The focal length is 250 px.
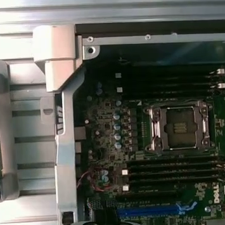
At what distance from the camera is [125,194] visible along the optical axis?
0.360 meters

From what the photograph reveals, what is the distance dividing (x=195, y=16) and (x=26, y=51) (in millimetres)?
269

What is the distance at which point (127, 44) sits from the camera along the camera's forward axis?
0.718ft

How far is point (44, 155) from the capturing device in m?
0.371

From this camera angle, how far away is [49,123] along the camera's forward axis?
0.373 meters

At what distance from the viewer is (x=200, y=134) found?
0.372 m

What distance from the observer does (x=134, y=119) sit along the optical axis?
14.21 inches

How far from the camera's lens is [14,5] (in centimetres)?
37.3

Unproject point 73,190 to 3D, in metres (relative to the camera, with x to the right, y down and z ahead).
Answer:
(-0.032, 0.065, 0.207)

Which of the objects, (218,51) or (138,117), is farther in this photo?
(138,117)

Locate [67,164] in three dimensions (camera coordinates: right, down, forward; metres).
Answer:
(-0.038, 0.044, 0.207)

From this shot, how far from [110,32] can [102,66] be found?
0.421 feet

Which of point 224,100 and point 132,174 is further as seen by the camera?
point 224,100

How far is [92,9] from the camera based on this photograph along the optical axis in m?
0.386

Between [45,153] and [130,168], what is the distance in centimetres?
12.7

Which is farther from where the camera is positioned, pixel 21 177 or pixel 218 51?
pixel 21 177

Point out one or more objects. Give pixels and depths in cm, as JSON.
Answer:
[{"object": "processor socket", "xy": [178, 127], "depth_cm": 37.2}]

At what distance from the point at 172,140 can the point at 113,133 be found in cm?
8.7
